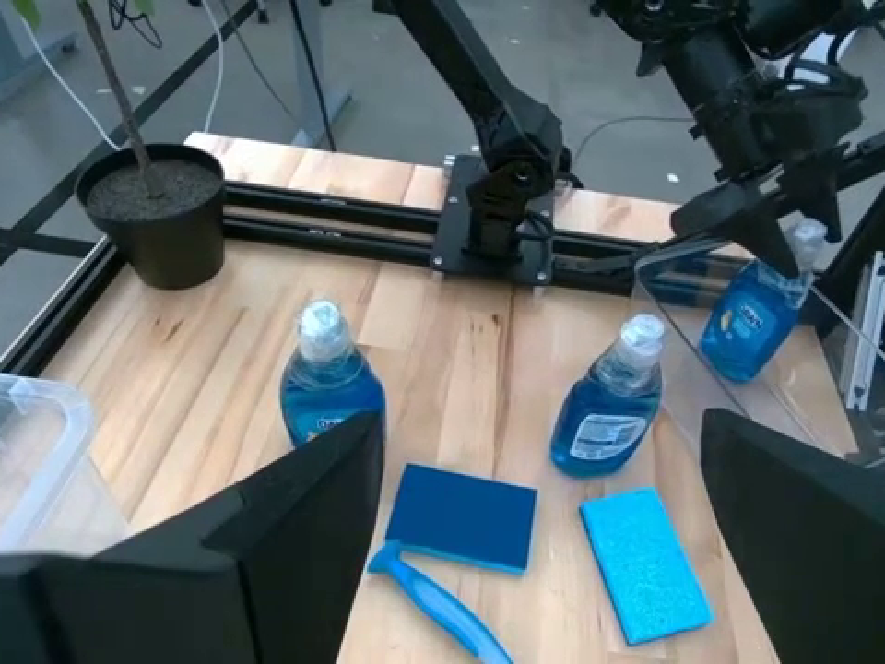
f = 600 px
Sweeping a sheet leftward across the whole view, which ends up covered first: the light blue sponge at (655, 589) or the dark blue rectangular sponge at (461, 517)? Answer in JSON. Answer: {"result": "the light blue sponge"}
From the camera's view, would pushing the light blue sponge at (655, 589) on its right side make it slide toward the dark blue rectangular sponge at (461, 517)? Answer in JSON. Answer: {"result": "yes"}
